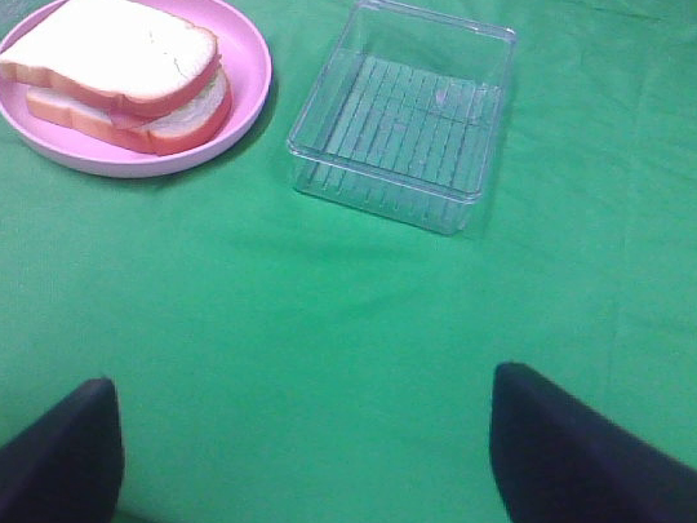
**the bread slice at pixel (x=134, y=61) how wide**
0.126 m

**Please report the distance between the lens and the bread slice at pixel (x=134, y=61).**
0.456 m

